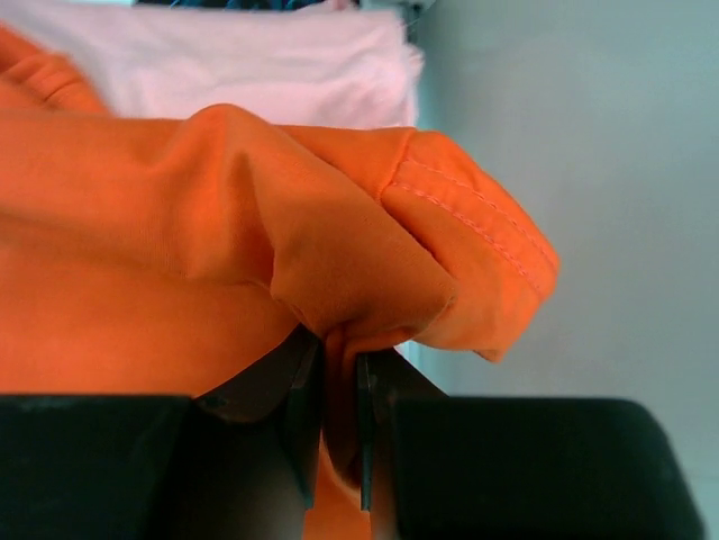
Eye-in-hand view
Estimate how far from the lens the surface at (74, 323) is. In cm, please.
Answer: 15.3
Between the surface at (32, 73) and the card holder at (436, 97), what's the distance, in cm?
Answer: card holder not visible
Could you tell me how far apart the surface at (206, 232) and the surface at (436, 253) really are, in cm?
Answer: 7.0
is there an orange t-shirt here
Answer: yes
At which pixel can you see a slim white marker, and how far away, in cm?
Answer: not in the image
